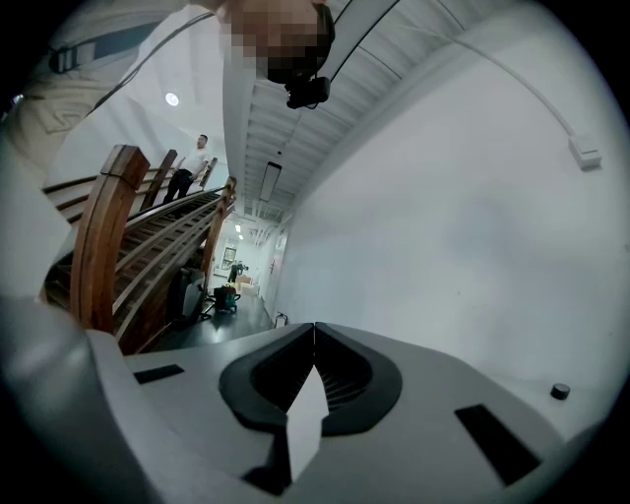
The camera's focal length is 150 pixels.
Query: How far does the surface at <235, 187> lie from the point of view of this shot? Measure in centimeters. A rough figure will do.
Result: roughly 255 cm
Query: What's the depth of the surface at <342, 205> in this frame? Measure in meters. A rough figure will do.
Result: roughly 1.14 m
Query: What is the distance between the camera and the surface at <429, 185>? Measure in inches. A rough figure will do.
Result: roughly 19 in
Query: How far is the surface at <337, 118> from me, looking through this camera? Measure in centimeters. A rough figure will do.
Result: roughly 122 cm
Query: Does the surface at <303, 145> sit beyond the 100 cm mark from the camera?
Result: yes
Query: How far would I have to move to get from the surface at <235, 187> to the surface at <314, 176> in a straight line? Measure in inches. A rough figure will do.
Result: roughly 63 in
